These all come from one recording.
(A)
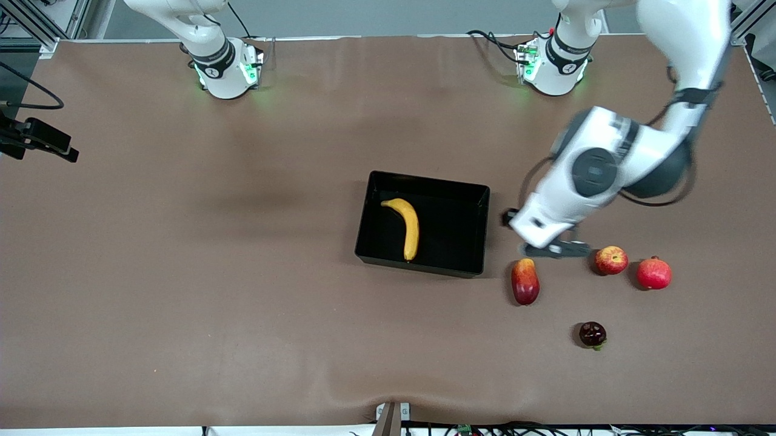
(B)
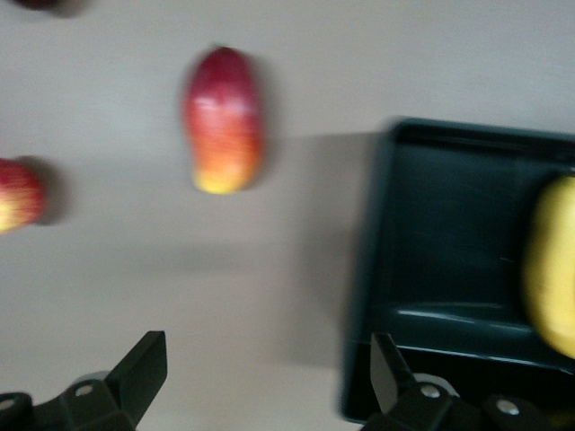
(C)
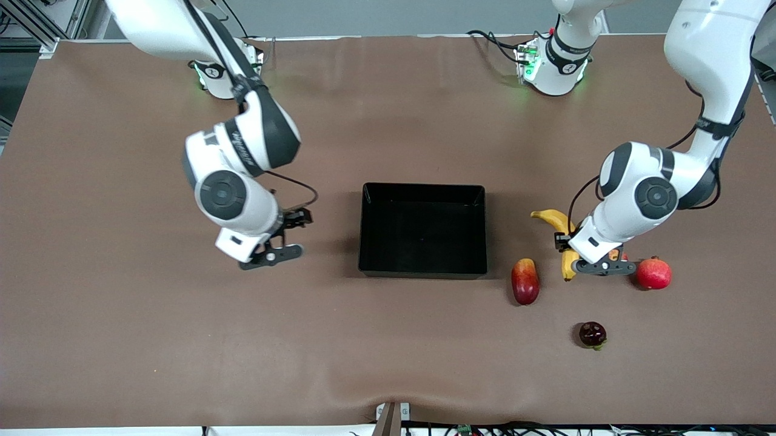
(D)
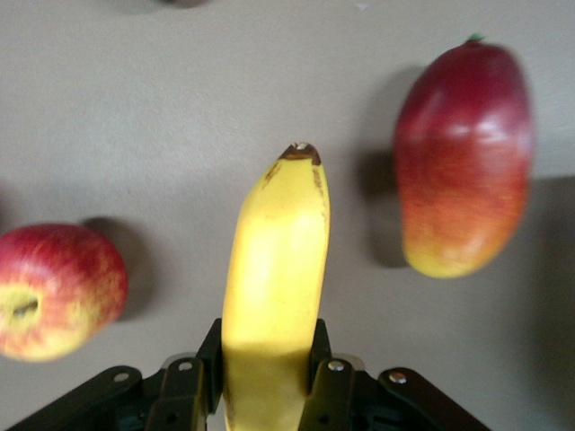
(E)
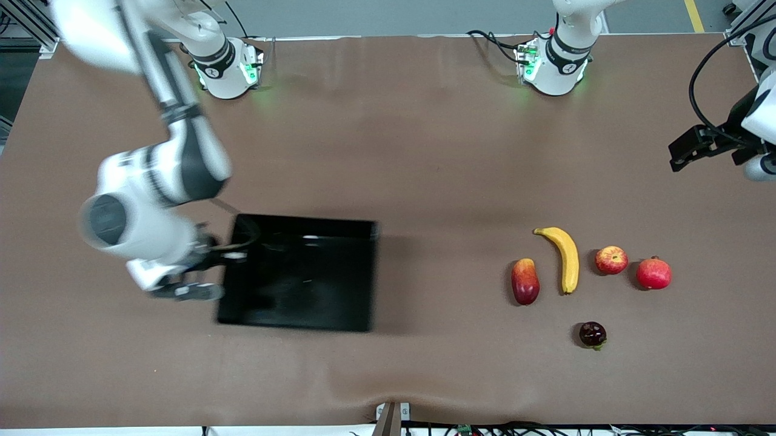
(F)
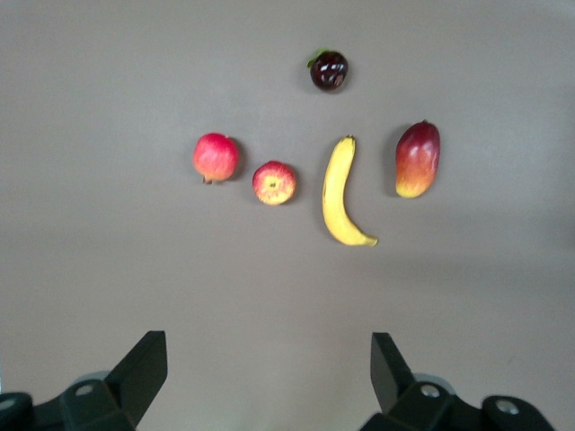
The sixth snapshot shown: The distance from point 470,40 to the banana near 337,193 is 12.8in.
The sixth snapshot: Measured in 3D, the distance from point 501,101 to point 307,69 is 12.8in.
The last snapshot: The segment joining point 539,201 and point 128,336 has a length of 31.9in.
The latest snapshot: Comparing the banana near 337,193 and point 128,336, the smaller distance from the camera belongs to the banana near 337,193.
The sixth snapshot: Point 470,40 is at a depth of 22.0in.
